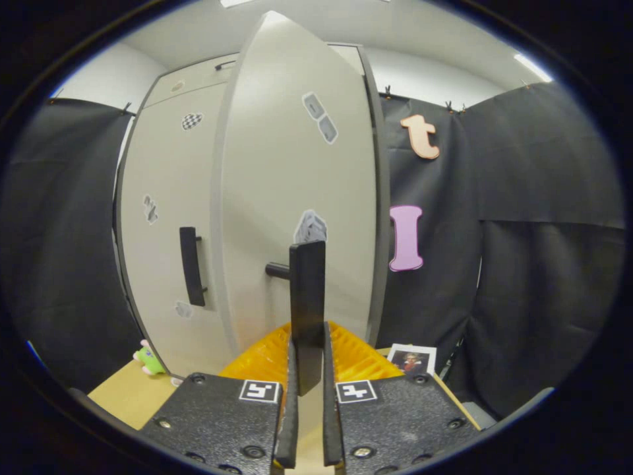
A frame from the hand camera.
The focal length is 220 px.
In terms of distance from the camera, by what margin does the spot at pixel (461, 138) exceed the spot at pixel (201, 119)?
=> 550 millimetres
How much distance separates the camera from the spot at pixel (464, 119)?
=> 804 millimetres
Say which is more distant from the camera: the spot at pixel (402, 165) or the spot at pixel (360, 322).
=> the spot at pixel (402, 165)
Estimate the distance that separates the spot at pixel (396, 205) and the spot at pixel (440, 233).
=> 275 millimetres
